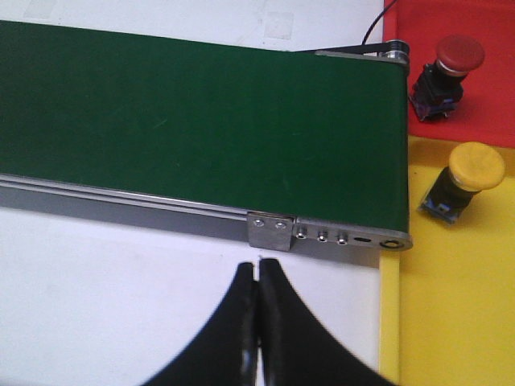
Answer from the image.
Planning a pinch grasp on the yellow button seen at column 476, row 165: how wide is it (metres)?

0.037 metres

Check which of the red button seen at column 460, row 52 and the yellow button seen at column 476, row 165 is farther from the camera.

The red button

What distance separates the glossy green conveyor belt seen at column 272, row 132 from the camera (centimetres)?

30.3 centimetres

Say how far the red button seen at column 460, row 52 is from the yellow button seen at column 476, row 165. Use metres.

0.106 metres

